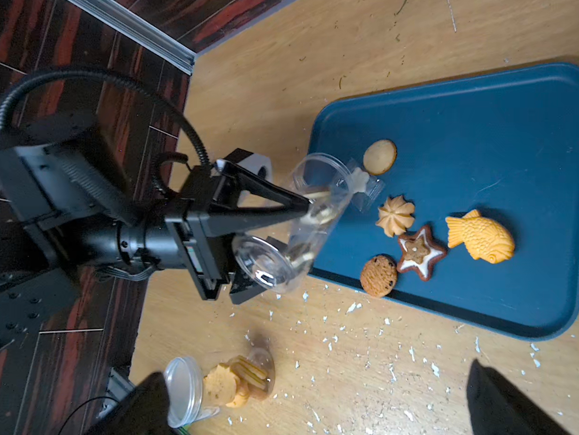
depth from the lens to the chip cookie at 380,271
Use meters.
Somewhere near 0.334 m.
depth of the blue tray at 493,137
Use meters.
Somewhere near 0.302 m.
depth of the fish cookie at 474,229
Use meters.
Somewhere near 0.282 m.
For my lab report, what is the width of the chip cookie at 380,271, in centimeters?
3.6 cm
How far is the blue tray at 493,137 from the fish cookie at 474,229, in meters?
~0.088 m
